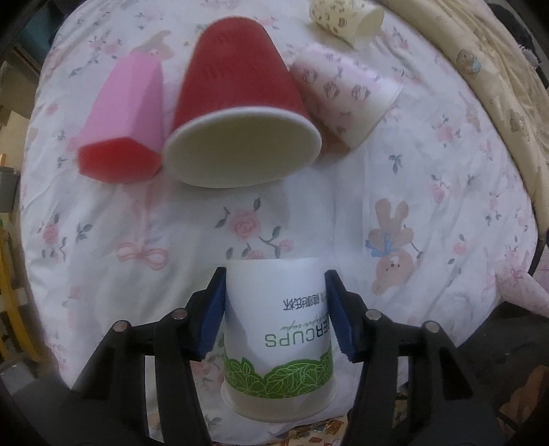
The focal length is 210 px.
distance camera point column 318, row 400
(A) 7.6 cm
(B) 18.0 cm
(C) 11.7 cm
A
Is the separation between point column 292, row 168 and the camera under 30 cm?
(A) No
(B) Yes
B
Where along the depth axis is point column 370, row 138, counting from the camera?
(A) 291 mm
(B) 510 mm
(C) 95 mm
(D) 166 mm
D
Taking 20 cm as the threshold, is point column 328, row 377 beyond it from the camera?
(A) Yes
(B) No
B
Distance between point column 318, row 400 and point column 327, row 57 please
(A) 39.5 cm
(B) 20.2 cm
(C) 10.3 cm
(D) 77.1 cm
B
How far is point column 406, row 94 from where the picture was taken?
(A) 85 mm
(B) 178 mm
B
